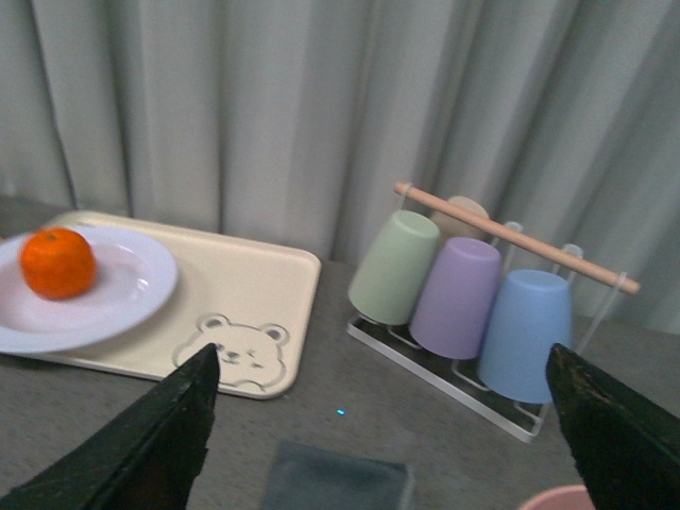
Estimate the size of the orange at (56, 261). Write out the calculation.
Physical size ≈ 7.8 cm
Opposite edges: (44, 230), (70, 297)
Size in pixels = √((70 − 44)² + (297 − 230)²) = 72 px
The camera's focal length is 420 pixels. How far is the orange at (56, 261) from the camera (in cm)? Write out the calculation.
Distance = focal length × physical size / size in pixels = 420 × 7.8 / 72 = 45.5 cm
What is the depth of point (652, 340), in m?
0.61
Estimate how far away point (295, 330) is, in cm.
49.9
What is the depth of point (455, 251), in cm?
39.8
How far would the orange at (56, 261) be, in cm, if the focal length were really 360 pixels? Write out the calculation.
Distance = focal length × physical size / size in pixels = 360 × 7.8 / 72 = 39.0 cm
